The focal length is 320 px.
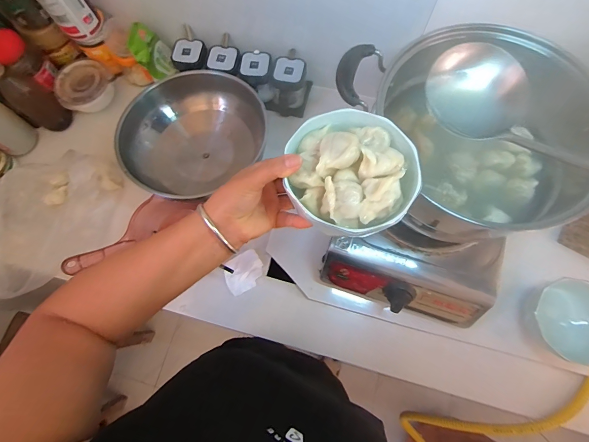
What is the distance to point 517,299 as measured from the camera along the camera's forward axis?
625 mm

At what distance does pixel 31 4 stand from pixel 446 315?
104.2 centimetres

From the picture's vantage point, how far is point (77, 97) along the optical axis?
2.411 ft

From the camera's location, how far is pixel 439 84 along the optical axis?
0.308 m

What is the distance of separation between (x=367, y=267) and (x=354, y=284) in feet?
0.167

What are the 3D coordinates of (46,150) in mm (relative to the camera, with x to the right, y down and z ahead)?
(-593, -168, 766)

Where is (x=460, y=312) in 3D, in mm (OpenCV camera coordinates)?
(296, 164, 571)

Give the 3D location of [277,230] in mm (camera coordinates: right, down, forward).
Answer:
(-36, 21, 668)

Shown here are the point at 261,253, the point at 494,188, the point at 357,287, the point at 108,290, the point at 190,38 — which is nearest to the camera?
the point at 108,290

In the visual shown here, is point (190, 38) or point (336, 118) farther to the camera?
point (190, 38)

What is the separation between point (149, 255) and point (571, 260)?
0.773 m

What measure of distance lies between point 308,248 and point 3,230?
57.1 centimetres

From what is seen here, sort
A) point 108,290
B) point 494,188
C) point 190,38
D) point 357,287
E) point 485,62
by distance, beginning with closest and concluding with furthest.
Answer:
point 485,62 < point 108,290 < point 494,188 < point 357,287 < point 190,38

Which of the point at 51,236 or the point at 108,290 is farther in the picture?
the point at 51,236

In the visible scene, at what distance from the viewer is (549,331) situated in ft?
2.002

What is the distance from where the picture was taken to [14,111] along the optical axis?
71.1 cm

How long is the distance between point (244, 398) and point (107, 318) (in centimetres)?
27.9

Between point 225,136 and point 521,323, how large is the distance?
68.5 cm

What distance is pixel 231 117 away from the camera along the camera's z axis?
63.7 cm

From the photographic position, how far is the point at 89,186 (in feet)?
1.878

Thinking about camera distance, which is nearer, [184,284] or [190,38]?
[184,284]

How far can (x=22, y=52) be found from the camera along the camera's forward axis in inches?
27.34

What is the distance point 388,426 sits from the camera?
1.350 metres
